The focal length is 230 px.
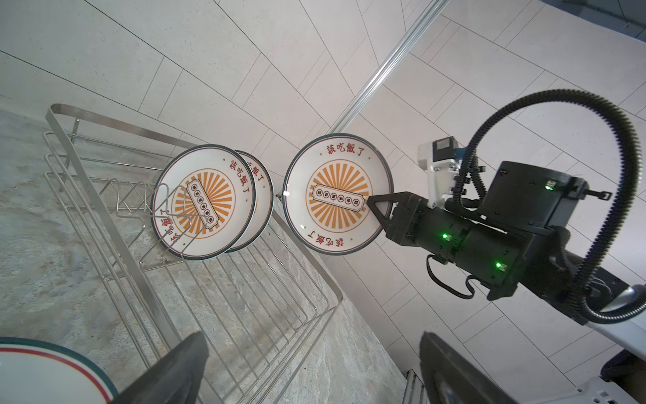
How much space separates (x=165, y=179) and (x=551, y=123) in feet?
3.050

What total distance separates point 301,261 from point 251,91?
0.455 meters

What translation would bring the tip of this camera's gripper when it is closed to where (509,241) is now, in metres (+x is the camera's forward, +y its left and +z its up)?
(0.147, -0.213, 0.025)

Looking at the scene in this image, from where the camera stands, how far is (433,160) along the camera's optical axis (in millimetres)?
309

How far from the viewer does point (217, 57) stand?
1.617 feet

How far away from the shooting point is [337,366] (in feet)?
1.522

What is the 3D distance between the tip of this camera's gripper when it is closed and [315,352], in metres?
0.410

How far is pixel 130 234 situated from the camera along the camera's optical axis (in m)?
0.346

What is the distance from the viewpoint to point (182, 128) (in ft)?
1.805

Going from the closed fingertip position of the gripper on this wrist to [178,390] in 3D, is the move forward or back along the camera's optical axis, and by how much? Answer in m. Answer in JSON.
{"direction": "back", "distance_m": 0.022}

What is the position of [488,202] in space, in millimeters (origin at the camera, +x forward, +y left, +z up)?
(246, -193, 14)

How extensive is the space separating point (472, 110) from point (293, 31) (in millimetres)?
567

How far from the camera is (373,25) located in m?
0.669

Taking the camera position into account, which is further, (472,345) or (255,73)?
(472,345)

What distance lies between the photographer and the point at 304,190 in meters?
0.422

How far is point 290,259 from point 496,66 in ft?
2.645

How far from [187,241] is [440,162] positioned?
15.36 inches

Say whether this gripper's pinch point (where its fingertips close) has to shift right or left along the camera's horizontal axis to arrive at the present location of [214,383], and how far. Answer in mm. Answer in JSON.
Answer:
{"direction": "left", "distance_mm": 123}

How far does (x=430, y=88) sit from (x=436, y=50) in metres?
0.118

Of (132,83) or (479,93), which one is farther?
(479,93)

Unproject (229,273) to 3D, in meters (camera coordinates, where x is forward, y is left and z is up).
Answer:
(0.433, 0.157, -0.104)

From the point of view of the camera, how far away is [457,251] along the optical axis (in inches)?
10.74

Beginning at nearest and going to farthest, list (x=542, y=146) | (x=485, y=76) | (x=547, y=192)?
(x=547, y=192), (x=542, y=146), (x=485, y=76)

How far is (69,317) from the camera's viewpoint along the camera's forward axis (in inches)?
9.16

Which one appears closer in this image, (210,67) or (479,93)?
(210,67)

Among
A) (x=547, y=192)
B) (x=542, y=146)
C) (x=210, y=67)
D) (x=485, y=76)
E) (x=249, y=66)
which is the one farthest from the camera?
(x=485, y=76)

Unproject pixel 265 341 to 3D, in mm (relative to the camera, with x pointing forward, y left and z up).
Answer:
(383, 79, -200)
